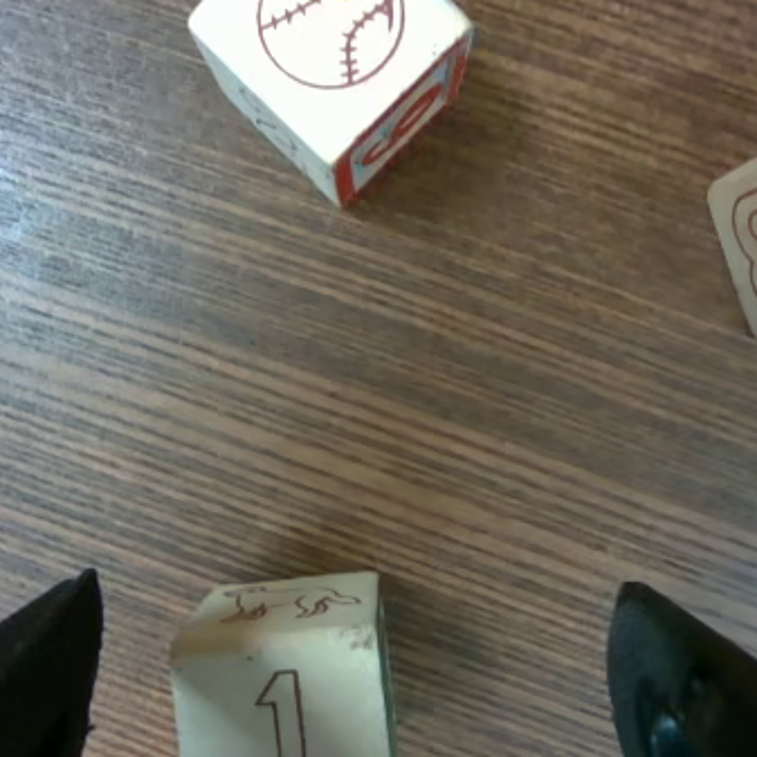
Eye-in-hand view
Vertically, in the gripper's view, how far is the cream cube near 279,648 from the jaws' center line? Give it in millimetres. Digits only. Positive means down.
=> 9
Would you need to slide right to line up with the cream cube near 279,648? Yes or no?
=> no
